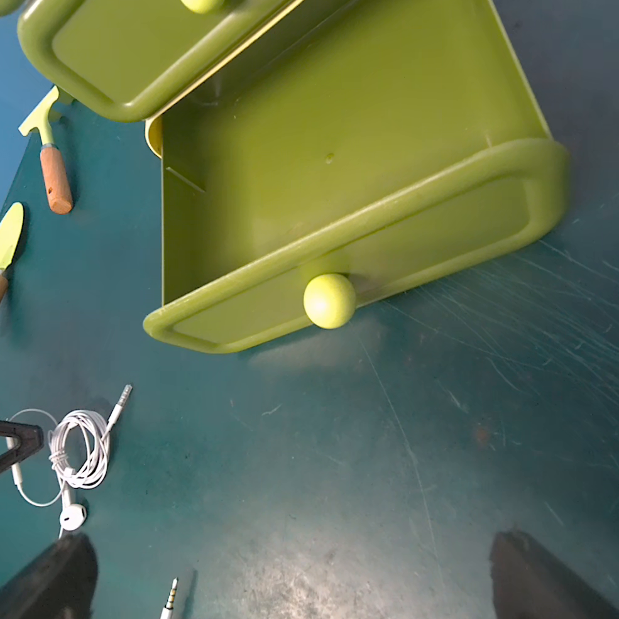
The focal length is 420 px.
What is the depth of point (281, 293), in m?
0.197
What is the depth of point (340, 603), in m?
0.193
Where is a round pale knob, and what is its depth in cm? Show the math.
Position in the image: (328, 300)
Edge pixels: (303, 301), (356, 301)
Span in pixels = 356 − 303 = 53 px
Actual span ≈ 2.3 cm
Depth = focal length × actual span / span in pixels = 420 × 2.3 / 53 = 18.2 cm
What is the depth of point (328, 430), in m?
0.220
